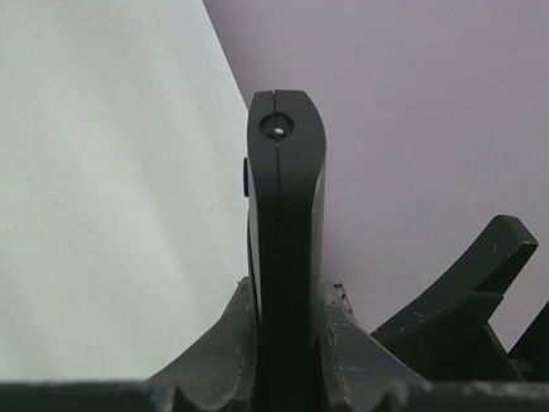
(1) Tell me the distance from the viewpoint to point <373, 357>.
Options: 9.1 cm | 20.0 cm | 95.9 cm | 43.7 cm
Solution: 9.1 cm
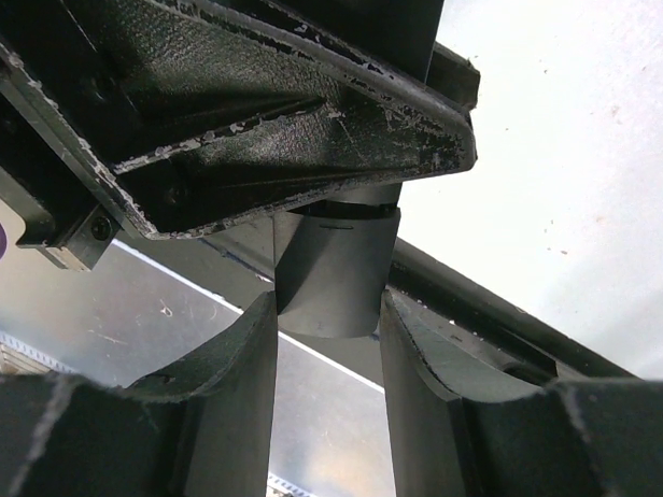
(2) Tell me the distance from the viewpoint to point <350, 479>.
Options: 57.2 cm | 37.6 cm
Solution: 57.2 cm
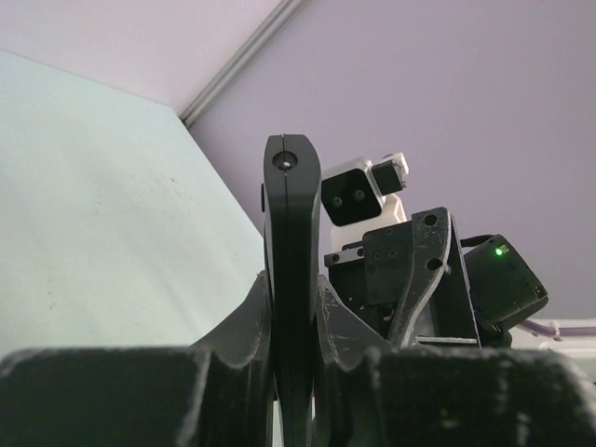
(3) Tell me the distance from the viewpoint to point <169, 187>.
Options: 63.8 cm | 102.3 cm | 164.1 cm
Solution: 63.8 cm
